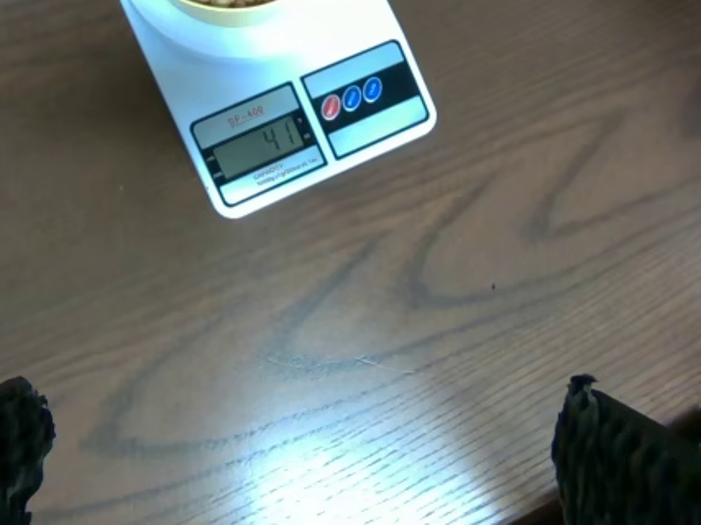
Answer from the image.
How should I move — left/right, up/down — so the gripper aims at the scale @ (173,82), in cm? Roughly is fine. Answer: Left: 8cm; up: 1cm.
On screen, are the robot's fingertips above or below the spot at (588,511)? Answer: Above.
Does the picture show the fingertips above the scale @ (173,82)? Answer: No.
